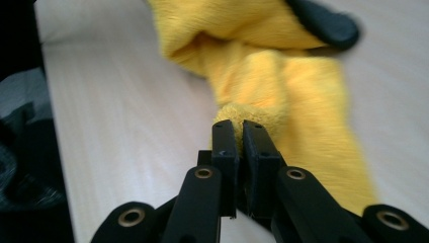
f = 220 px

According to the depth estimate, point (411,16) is 225 mm from the camera.
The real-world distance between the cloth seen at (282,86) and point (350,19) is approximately 131 mm.
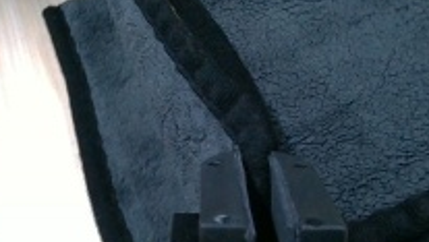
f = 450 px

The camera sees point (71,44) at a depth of 223 mm.
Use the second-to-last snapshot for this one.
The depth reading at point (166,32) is 178 mm.
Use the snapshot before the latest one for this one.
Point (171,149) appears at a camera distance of 182 mm.
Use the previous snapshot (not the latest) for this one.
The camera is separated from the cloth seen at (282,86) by 166 mm.
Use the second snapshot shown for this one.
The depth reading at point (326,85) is 163 mm.
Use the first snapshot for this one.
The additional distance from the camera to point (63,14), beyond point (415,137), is 192 mm.
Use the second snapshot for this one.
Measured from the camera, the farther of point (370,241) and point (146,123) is point (146,123).
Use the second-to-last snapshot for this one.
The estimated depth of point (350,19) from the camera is 223 mm.
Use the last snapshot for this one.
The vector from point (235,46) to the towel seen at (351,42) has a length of 45 mm.
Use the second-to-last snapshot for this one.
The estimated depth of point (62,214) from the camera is 265 mm.
